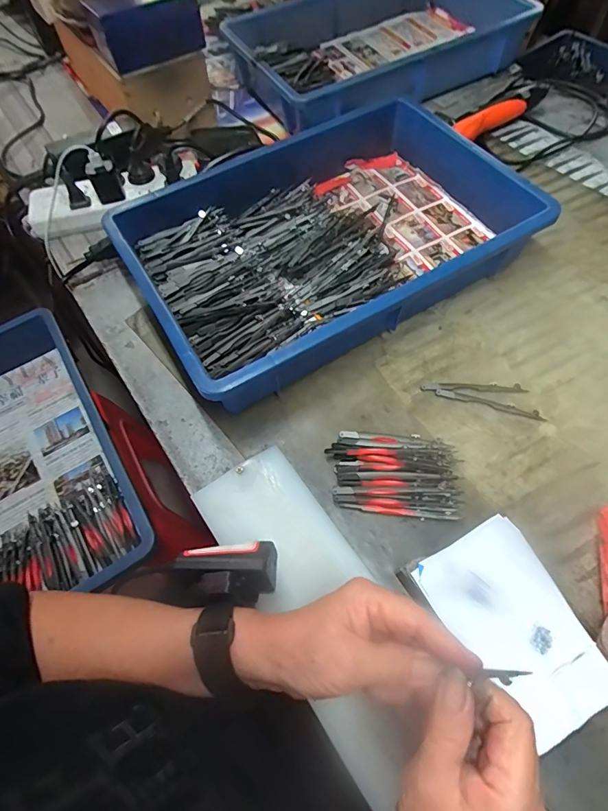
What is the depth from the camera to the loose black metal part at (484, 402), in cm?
43.3
